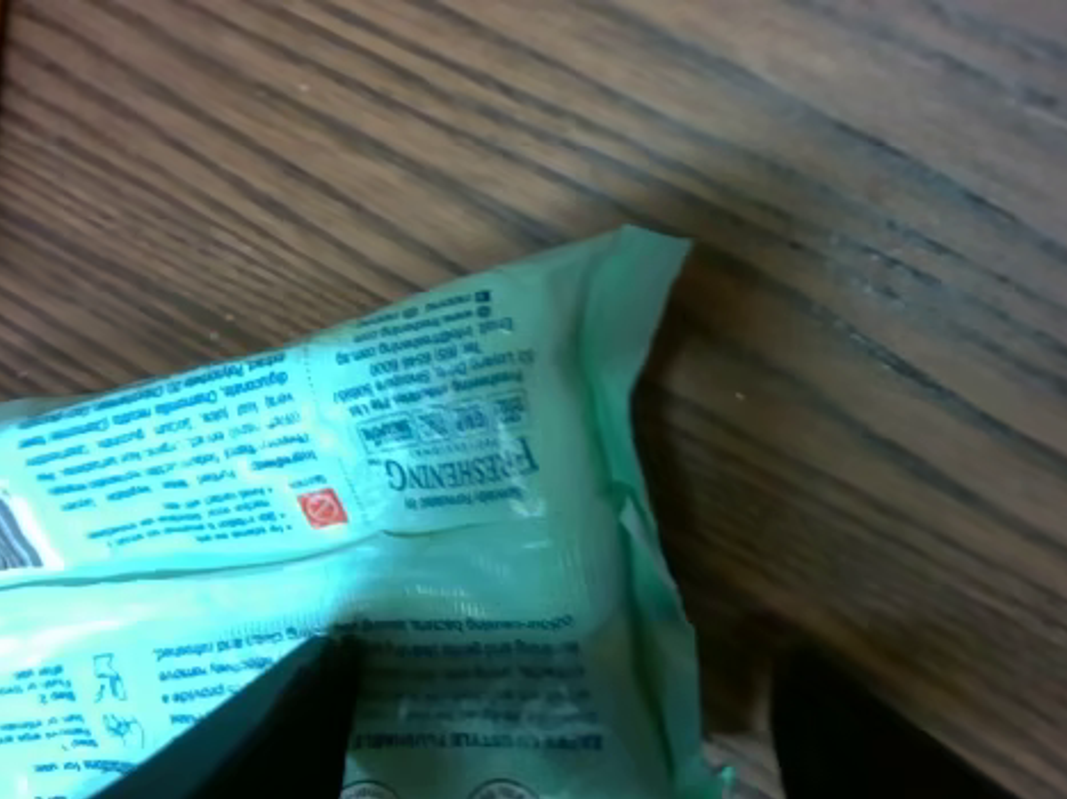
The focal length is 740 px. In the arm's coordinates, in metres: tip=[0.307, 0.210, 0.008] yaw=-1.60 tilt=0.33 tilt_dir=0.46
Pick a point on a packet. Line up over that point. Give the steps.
Packet: at (371, 482)
Spot straight below the gripper: (567, 679)
Gap right in the picture ≈ -0.023 m
Gap up in the picture ≈ 0.026 m
Picture right, in the arm's axes = (cos(yaw), sin(yaw)) = (cos(-1.60), sin(-1.60)) = (-0.029, -1.000)
Picture up, in the arm's axes = (-sin(yaw), cos(yaw)) = (1.000, -0.029)
Move = gap right × picture right + gap up × picture up = -0.023 × (-0.029, -1.000) + 0.026 × (1.000, -0.029) = (0.027, 0.022) m
New position = tip + move = (0.307, 0.210) + (0.027, 0.022) = (0.334, 0.232) m
Distance to move = √(0.027² + 0.022²) = 0.035 m
Lined up already (within 0.02 m)? 0.035 ≥ 0.02, so no
